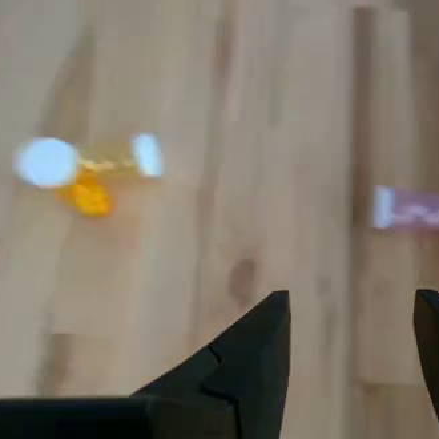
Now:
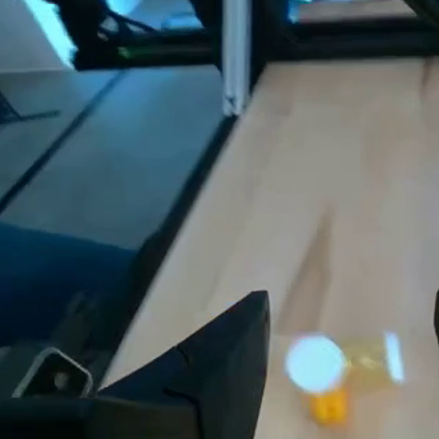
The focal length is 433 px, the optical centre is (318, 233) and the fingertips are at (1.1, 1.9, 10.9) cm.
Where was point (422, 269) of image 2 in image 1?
[187, 74]
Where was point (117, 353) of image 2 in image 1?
out of view
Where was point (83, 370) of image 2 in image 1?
out of view
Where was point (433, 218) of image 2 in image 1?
[202, 22]
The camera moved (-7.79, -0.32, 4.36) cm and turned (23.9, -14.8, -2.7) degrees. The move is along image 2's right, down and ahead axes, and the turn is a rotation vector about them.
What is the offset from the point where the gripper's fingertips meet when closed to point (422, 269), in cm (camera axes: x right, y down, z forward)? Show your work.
Same point in image 1: (187, 74)
Lens distortion: small
Corrected for the turn = (187, 74) rotated by (-23.9, 14.8, 2.7) degrees = (311, 262)
Disparity in x = 311 - 422 = -111 px
Pixels from centre = 311 - 318 = -7 px
Depth = (focal length × move right - pixels from centre × move ahead) / disparity = (433 × (-7.79) - (-7) × 4.36) / (-111) = (-3373.07 - (-30.52)) / (-111) = -3342.55 / (-111) = 30.1 cm
Right of the camera = (x - centre x) × depth / focal length = (422 - 318) × 30.1 / 433 = 7.2 cm
Down from the camera = (y - centre y) × depth / focal length = (269 - 233) × 30.1 / 433 = 2.5 cm
Offset = (right, down, depth) - fingertips = (7.2, 2.5, 30.1) - (1.1, 1.9, 10.9) = (6.1, 0.6, 19.2) cm
Would closing now pinch that exact spot? no
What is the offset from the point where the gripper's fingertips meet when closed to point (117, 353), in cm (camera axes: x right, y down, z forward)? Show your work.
Same point in image 1: out of view, so can't triangulate
Depth ≈ 28.7 cm
Right of the camera = (x - centre x) × depth / focal length = (117 - 318) × 28.7 / 433 = -13.3 cm
Down from the camera = (y - centre y) × depth / focal length = (353 - 233) × 28.7 / 433 = 8.0 cm
Offset = (right, down, depth) - fingertips = (-13.3, 8.0, 28.7) - (1.1, 1.9, 10.9) = (-14.4, 6.1, 17.8) cm
Would closing now pinch that exact spot? no
